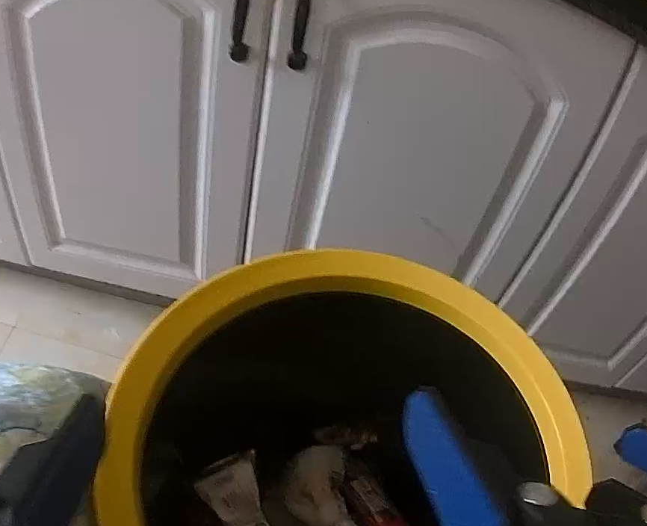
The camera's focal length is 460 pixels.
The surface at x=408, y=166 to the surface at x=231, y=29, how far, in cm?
Around 25.4 centimetres.

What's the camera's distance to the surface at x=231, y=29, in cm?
Maybe 43.6 centimetres.

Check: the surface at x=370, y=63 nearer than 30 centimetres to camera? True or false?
False.

